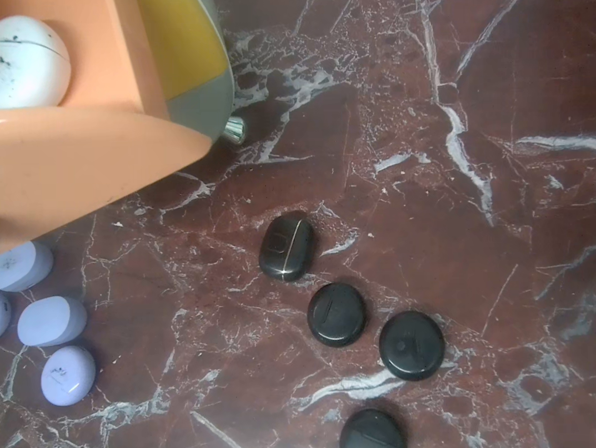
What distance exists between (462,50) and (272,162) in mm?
204

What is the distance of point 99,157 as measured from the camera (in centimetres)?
17.3

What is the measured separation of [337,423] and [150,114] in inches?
9.38

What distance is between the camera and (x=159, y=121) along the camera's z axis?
0.173 m

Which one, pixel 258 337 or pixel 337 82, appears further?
pixel 337 82

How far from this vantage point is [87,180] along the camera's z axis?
18.5 cm

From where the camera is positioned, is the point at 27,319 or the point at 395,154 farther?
the point at 27,319

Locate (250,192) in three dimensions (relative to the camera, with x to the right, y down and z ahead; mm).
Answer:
(-45, -27, 376)

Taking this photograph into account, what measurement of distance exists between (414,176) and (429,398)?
0.573 feet

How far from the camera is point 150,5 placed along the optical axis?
248mm

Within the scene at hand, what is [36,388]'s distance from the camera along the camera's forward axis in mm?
378

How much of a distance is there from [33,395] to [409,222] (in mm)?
391

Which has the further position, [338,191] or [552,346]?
[338,191]

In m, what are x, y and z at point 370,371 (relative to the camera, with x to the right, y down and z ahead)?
(0.059, 0.111, 0.288)

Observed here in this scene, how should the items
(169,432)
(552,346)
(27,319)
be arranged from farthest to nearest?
(27,319) > (169,432) > (552,346)

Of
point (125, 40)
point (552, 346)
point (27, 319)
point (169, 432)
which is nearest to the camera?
point (125, 40)

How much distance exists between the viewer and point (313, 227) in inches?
13.53

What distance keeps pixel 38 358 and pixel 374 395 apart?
0.335m

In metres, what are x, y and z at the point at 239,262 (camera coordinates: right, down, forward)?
(-0.053, 0.035, 0.354)

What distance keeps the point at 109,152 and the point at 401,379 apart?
0.240 metres

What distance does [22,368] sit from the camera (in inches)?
15.37

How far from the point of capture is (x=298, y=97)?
0.395 metres

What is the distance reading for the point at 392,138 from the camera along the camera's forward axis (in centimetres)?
34.8
